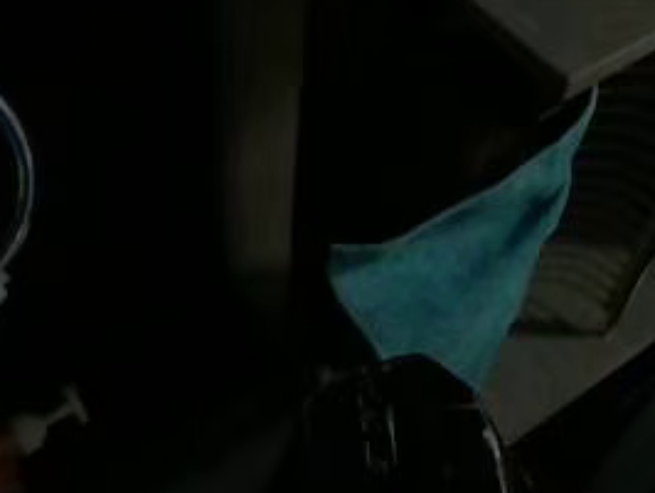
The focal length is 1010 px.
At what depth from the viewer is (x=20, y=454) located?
2.577 feet

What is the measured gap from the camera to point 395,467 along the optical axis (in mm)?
87

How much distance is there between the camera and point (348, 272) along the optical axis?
2.061ft

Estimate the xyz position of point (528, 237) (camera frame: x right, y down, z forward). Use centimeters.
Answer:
(14.9, -0.7, 74.2)

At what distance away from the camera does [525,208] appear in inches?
28.00

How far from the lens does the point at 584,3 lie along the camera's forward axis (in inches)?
23.89

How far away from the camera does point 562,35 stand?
0.594 meters

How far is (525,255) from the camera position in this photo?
0.756m

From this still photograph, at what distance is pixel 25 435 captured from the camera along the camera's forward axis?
0.800 meters

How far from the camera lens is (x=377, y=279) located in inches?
25.69
